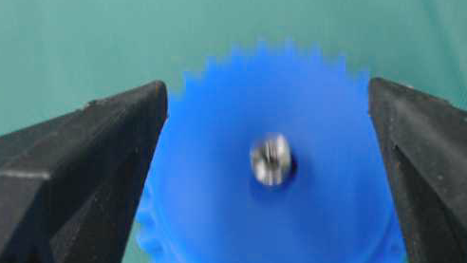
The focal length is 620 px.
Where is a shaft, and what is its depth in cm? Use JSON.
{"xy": [270, 159], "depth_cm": 16.3}
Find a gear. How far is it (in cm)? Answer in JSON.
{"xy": [212, 207], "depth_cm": 16.2}
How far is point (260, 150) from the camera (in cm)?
16.4
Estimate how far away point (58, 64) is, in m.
0.233
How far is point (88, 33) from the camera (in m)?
0.238
